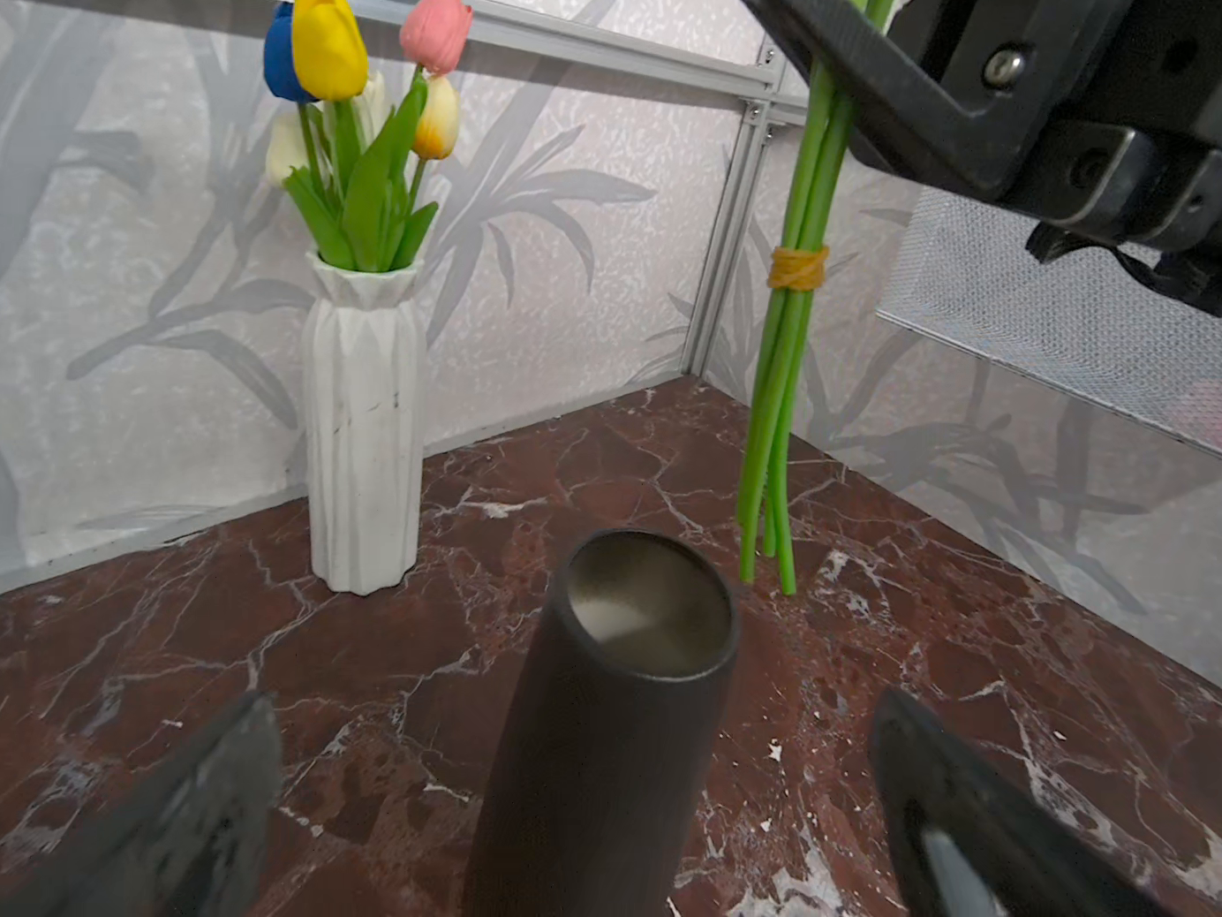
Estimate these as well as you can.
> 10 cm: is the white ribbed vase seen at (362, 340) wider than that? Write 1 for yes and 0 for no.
0
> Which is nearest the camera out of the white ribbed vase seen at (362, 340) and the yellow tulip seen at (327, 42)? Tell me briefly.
The yellow tulip is nearer.
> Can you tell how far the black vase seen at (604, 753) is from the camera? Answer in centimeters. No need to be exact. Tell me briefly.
It's 20 cm away.
